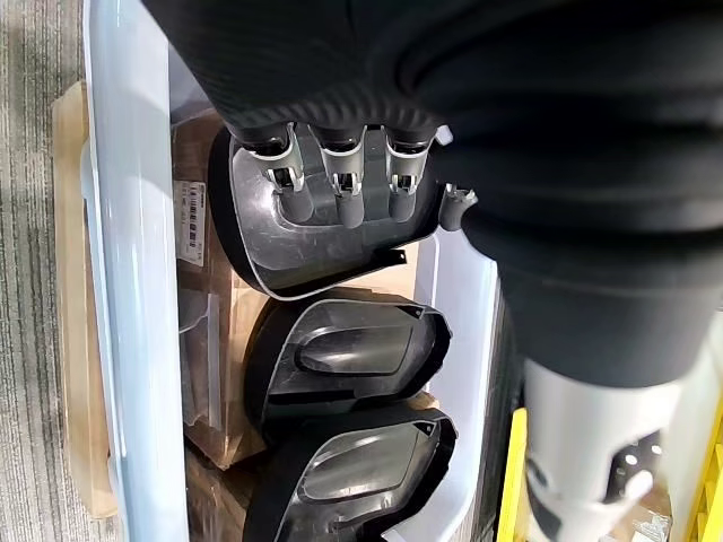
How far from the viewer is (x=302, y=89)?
7.3 centimetres

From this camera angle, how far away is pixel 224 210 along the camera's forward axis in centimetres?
22.3

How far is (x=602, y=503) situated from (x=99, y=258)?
6.97 inches

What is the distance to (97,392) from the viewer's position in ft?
1.20

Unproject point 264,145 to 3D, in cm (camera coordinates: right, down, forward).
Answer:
(-3.4, -4.8, 11.6)

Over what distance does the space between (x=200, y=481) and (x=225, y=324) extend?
153 mm

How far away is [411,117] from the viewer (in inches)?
3.48

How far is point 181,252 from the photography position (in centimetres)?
29.7

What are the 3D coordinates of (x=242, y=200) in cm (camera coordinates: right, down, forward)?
(-8.7, -6.3, 24.3)

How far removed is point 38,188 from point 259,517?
0.47 m

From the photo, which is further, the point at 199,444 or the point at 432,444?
the point at 432,444

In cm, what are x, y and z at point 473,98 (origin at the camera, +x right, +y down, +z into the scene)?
(1.6, -2.9, 5.4)

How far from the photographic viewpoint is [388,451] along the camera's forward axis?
13.45 inches

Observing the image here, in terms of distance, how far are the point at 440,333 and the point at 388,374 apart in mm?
83

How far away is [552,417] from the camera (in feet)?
0.21

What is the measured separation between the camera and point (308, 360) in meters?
0.30

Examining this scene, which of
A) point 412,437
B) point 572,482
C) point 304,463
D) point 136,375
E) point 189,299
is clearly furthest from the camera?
point 412,437

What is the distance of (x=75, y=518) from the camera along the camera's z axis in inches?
19.59

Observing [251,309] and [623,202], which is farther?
[251,309]

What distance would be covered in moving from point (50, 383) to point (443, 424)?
504 mm

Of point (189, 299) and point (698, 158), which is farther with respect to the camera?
point (189, 299)

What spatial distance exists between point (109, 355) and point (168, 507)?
0.08 meters

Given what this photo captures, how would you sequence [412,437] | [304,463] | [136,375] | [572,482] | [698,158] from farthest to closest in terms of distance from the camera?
[412,437] > [304,463] > [136,375] > [572,482] > [698,158]
